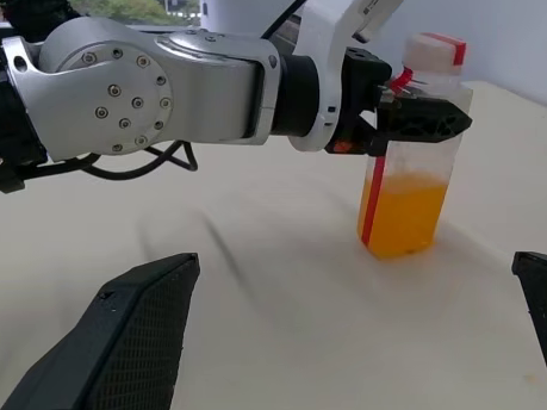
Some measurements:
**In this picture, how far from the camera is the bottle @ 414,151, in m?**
0.306 meters

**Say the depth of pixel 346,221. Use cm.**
39.7 centimeters

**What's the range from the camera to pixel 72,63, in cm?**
21.4 centimeters

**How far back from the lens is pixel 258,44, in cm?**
25.6 centimeters

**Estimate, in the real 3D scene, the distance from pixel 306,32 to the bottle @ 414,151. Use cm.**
10.3 centimeters

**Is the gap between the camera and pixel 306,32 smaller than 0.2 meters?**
No

